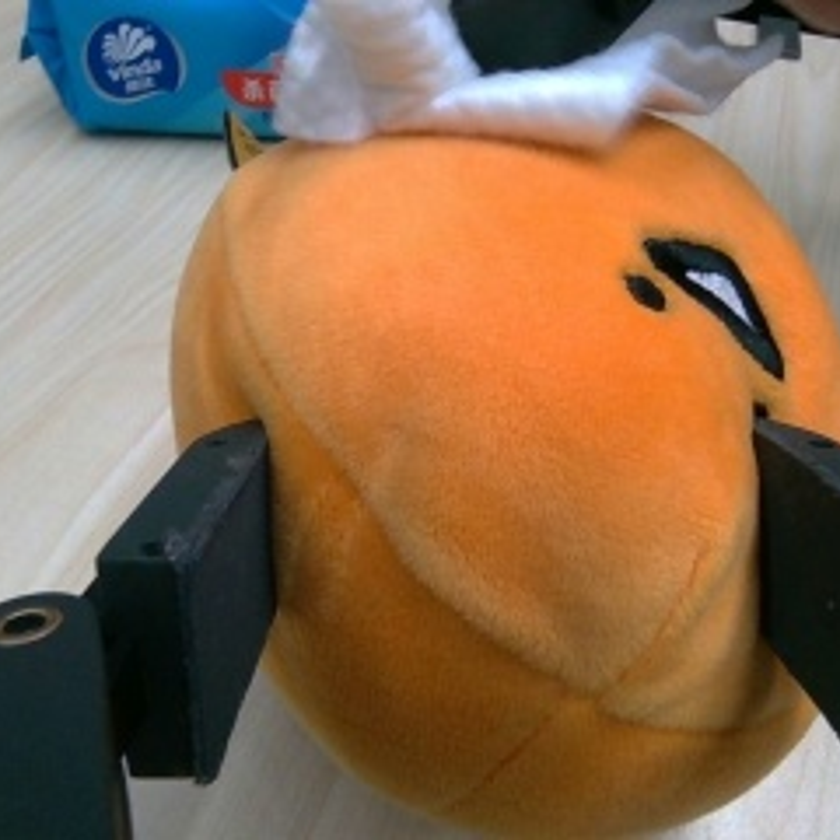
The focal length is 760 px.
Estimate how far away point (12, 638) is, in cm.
6.2
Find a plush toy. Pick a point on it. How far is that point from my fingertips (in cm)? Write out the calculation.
Where the fingertips would meet: at (505, 470), depth: about 11.4 cm
Plush toy: at (505, 316), depth: about 8.7 cm
Ahead = object depth - fingertip depth = 8.7 - 11.4 = -2.7 cm
Right of the fingertips: about -0.2 cm
Down from the fingertips: about -1.9 cm
Straight-line distance = sqrt(ahead^2 + right^2 + down^2) = sqrt((-2.7)^2 + (-0.2)^2 + (-1.9)^2) = 3.3 cm
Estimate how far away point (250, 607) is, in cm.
8.1
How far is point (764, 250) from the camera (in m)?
0.12
